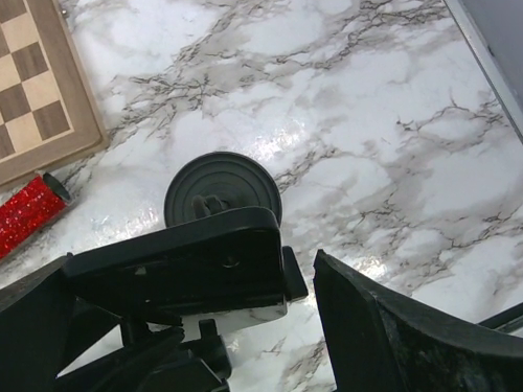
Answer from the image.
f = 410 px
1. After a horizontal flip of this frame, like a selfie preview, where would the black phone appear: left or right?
right
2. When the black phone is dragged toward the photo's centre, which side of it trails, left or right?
left
